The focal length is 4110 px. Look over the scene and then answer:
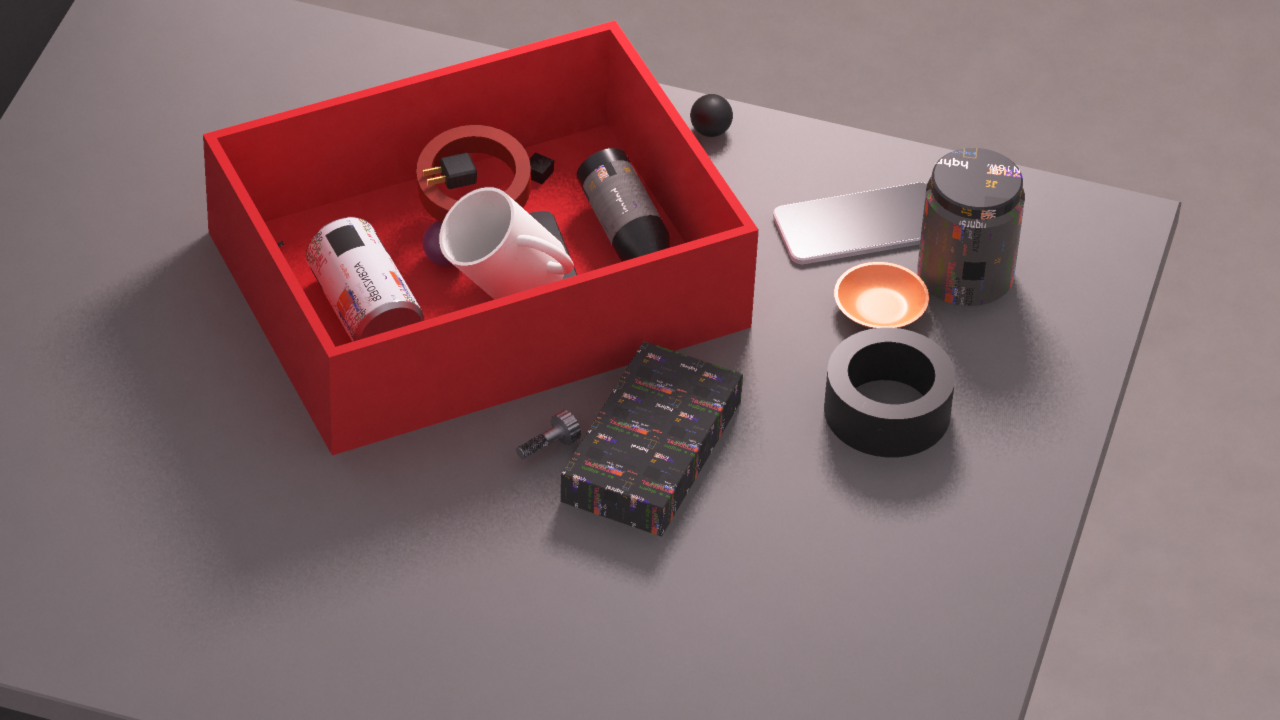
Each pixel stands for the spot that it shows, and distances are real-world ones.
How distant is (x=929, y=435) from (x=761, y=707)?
33.0 cm

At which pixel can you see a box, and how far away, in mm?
(651,438), 3502 mm

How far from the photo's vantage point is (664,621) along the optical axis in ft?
11.175

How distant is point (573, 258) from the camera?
145.72 inches

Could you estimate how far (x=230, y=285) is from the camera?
3667 millimetres

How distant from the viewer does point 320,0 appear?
5.396 m

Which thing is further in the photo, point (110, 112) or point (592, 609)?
point (110, 112)

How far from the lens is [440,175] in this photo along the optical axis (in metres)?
3.772

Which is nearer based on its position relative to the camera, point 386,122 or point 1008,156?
point 386,122

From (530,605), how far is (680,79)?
198.4cm

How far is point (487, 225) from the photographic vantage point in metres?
3.637

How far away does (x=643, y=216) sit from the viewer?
144.43 inches

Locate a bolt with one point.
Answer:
(558, 431)

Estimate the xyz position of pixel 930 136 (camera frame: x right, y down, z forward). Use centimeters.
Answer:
(37.1, -28.5, 524.9)

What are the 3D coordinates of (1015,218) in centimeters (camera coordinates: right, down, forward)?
(33.0, -12.4, 361.7)

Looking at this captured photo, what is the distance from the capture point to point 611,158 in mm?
3703

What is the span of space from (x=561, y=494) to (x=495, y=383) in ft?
0.421

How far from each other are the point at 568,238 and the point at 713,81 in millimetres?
1617

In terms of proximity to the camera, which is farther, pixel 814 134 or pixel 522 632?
pixel 814 134
